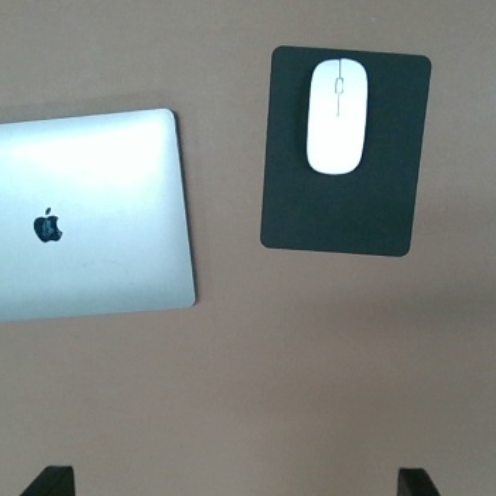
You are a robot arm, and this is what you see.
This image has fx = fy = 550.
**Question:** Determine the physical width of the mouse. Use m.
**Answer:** 0.059

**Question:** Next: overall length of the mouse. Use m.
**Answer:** 0.113

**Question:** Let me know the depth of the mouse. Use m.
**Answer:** 0.552

